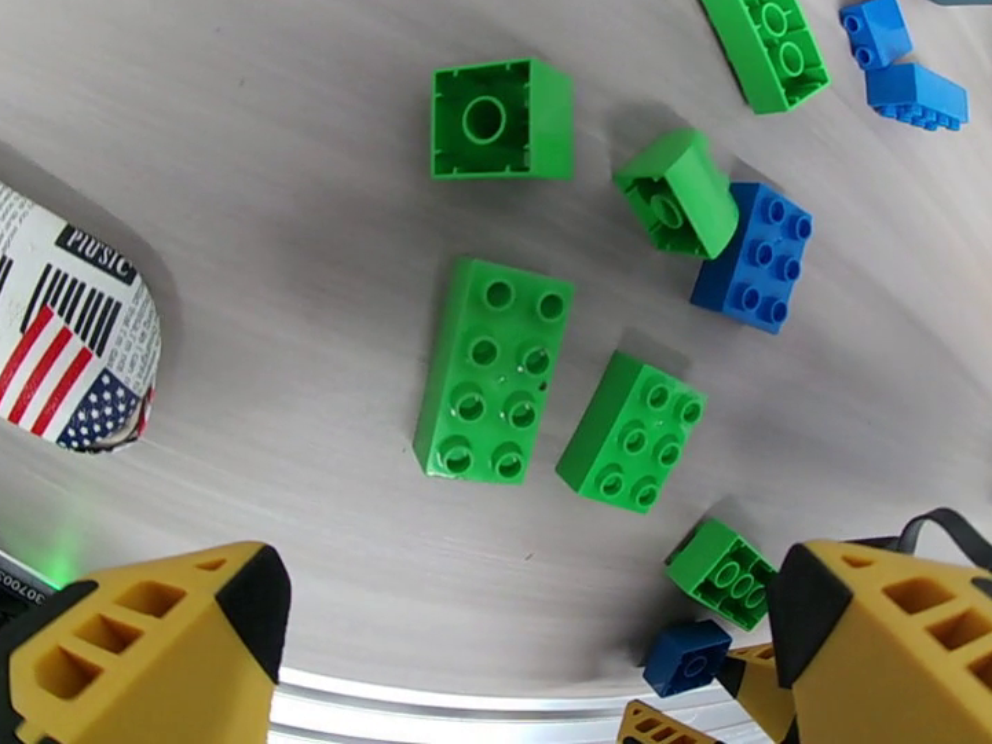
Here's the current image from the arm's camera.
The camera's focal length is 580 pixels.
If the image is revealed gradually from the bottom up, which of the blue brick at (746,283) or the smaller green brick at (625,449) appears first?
The smaller green brick
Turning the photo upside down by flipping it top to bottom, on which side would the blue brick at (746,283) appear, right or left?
Right
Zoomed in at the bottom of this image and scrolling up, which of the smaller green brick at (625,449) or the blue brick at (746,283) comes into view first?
The smaller green brick
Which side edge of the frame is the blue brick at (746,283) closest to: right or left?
Right
